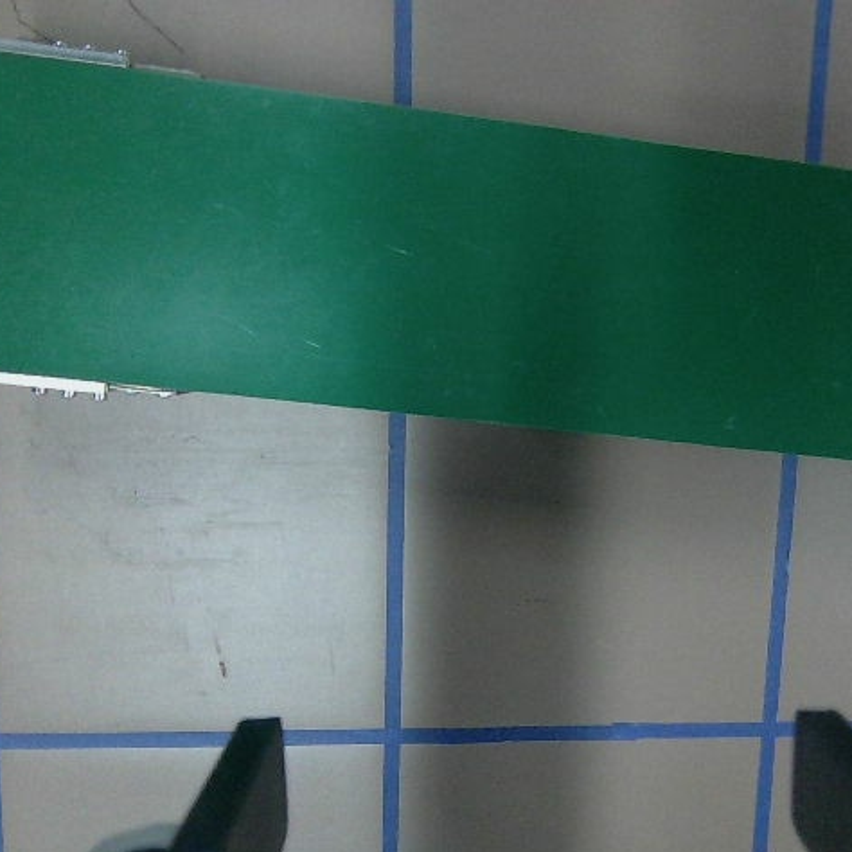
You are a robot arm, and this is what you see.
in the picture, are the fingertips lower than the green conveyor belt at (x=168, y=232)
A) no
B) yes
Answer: B)
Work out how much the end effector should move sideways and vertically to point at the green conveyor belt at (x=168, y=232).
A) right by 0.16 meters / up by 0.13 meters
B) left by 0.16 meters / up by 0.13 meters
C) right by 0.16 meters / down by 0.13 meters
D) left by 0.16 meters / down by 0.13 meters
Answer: B)
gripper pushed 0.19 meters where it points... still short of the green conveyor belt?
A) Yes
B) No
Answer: A)
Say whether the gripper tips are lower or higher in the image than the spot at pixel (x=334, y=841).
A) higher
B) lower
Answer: A)
